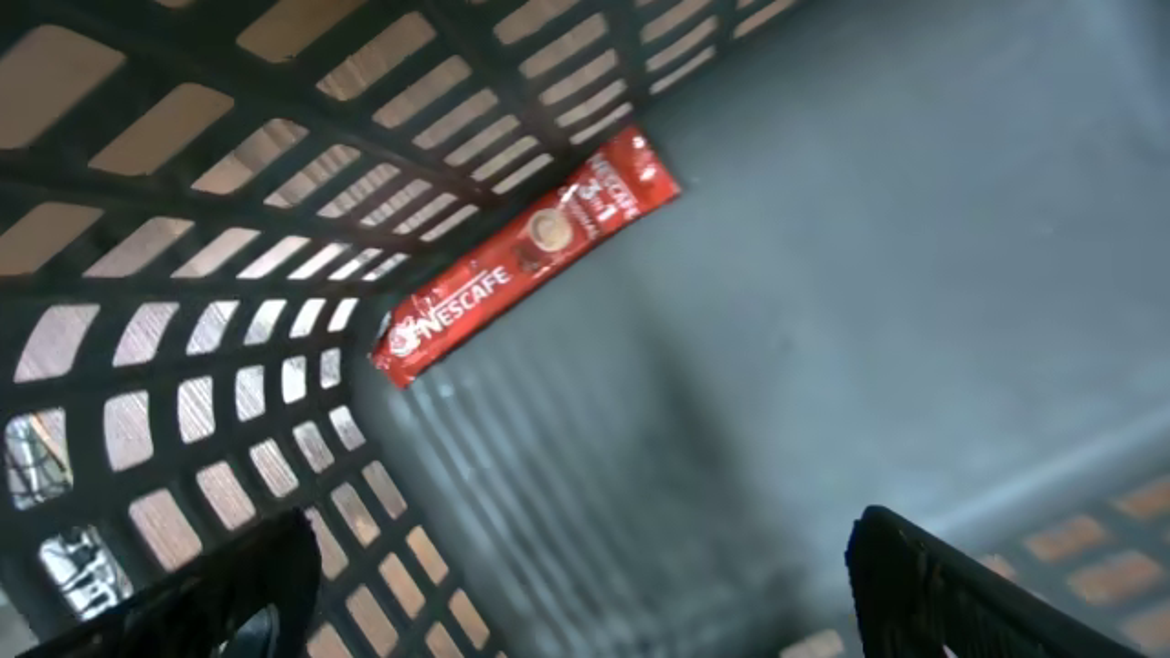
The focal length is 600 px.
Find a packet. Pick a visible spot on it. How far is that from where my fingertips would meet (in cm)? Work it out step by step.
Where the fingertips would meet: pixel (579, 540), depth ≈ 9.5 cm
Packet: pixel (618, 185), depth ≈ 24.7 cm
Ahead = object depth − fingertip depth = 24.7 − 9.5 = 15.2 cm
Right of the fingertips ≈ 1.5 cm
Down from the fingertips ≈ -9.4 cm
Total distance = √(ahead² + right² + down²) = √(15.2² + 1.5² + (-9.4)²) = 17.9 cm
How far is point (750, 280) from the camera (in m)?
0.255
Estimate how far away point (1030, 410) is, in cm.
24.7
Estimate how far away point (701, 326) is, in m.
0.260
